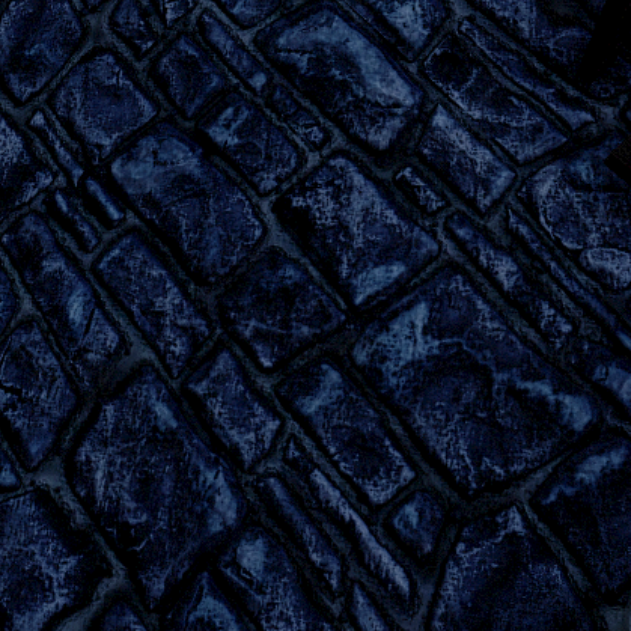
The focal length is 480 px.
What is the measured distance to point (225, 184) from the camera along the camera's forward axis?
9.97 feet

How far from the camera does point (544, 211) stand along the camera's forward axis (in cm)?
245

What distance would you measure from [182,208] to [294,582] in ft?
7.35

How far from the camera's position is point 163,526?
297 centimetres

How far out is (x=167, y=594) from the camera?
2.93 metres

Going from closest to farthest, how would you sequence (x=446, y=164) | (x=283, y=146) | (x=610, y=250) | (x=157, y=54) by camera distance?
(x=610, y=250) → (x=446, y=164) → (x=283, y=146) → (x=157, y=54)

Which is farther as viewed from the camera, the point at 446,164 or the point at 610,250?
the point at 446,164

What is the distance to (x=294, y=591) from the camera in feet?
8.90

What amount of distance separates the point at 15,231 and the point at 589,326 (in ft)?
11.9

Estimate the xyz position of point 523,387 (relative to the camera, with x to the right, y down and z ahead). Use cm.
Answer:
(109, 37, 242)

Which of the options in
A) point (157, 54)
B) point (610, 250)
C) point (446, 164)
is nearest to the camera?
point (610, 250)

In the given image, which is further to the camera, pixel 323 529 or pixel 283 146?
pixel 283 146

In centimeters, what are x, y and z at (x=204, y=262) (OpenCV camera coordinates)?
(-66, -33, 304)

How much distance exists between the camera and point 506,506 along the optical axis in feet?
7.90

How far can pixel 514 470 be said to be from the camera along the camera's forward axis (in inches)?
94.8

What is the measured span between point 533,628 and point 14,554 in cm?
295

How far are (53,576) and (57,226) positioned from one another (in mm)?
2109

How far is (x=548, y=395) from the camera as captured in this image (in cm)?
238

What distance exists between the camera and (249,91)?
305 centimetres

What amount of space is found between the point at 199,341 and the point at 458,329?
59.9 inches

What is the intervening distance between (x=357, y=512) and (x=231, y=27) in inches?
121

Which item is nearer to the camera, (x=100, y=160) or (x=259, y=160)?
(x=259, y=160)

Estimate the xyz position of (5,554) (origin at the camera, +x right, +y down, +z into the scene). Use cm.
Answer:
(-180, 140, 327)
